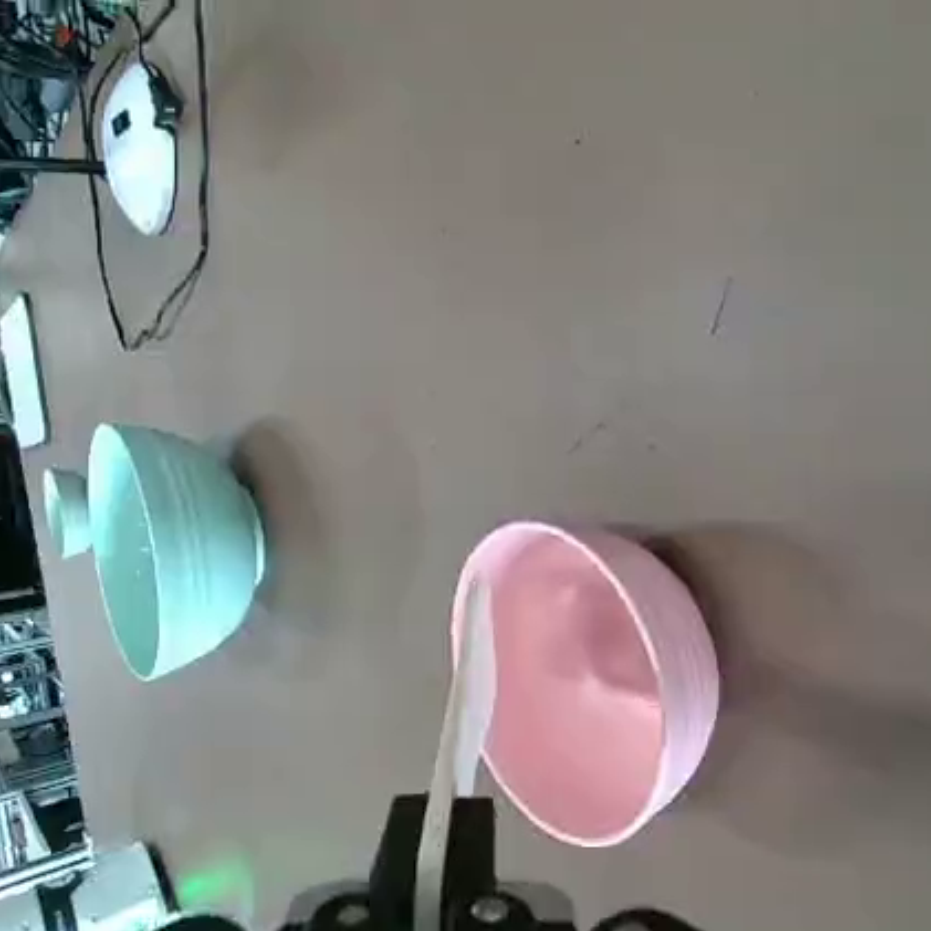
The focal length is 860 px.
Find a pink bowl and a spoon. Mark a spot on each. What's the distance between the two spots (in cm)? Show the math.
Pink bowl: pixel (584, 680), depth ~ 35.8 cm
Spoon: pixel (456, 761), depth ~ 15.9 cm
Offset in the image plane ~ 4.8 cm
Depth offset = 35.8 - 15.9 = 19.9 cm
Distance = sqrt(offset in the image plane**2 + depth offset**2) = sqrt(4.8**2 + 19.9**2) = 20.5 cm
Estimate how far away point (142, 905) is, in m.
1.117
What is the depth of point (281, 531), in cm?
64.7
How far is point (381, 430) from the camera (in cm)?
50.0
